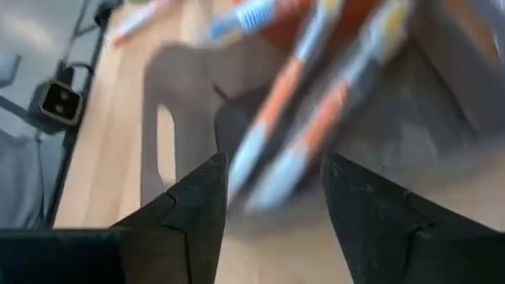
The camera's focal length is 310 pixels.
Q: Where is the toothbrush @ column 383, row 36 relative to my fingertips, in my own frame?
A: 7.8 centimeters right, 3.1 centimeters up and 10.7 centimeters forward from the fingertips.
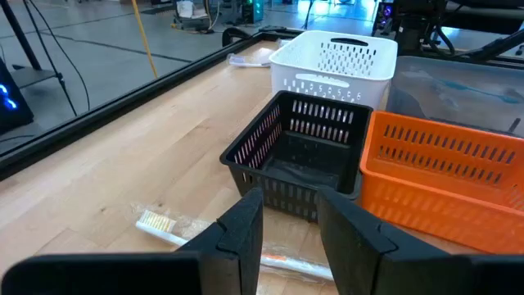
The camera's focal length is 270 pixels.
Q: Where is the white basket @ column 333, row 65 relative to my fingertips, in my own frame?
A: 10.9 centimeters right, 3.6 centimeters up and 38.4 centimeters forward from the fingertips.
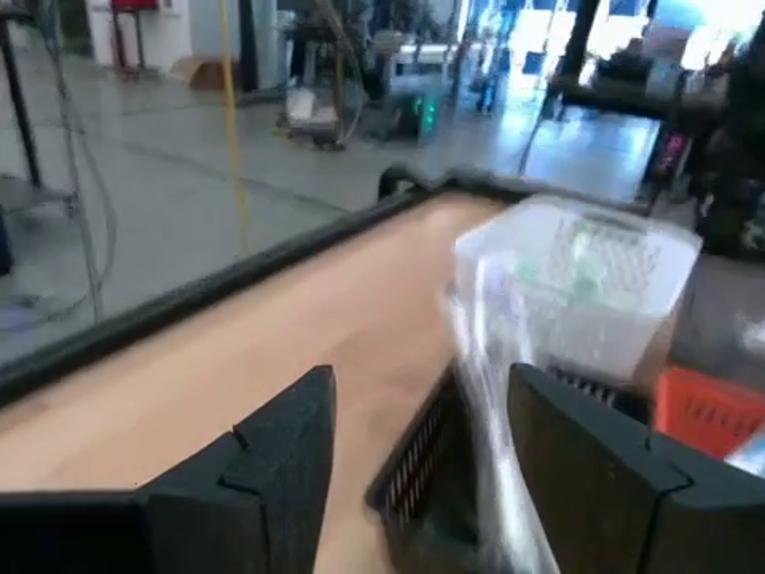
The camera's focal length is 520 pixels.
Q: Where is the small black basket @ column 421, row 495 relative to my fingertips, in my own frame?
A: 1.5 centimeters right, 13.1 centimeters down and 11.5 centimeters forward from the fingertips.
